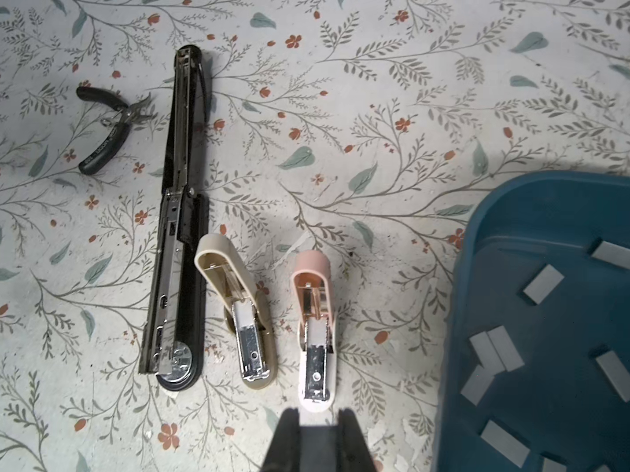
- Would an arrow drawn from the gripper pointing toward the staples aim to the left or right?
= right
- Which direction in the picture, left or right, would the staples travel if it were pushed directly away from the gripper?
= right
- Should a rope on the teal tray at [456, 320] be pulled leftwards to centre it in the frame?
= yes
